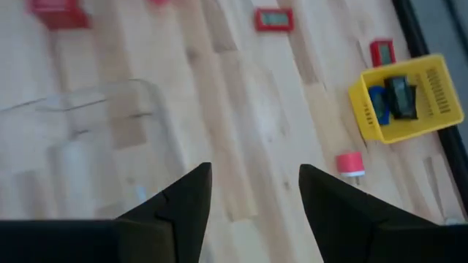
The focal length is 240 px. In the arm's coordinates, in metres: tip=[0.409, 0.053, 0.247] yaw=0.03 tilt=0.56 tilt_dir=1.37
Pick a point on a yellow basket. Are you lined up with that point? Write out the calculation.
Yellow basket: at (425, 69)
Where the gripper would land: (217, 175)
Error right in the image ≈ 0.346 m
Error up in the image ≈ 0.179 m
Image right, in the arm's axes = (cos(yaw), sin(yaw)) = (cos(0.03), sin(0.03)) = (1.000, 0.030)
Image up, in the arm's axes = (-sin(yaw), cos(yaw)) = (-0.030, 1.000)
Move = error right × image right + error up × image up = 0.346 × (1.000, 0.030) + 0.179 × (-0.030, 1.000) = (0.341, 0.189) m
New position = tip + move = (0.409, 0.053) + (0.341, 0.189) = (0.750, 0.242) m
Distance to move = √(0.341² + 0.189²) = 0.390 m
Lined up (within 0.02 m)? 0.390 ≥ 0.02, so no
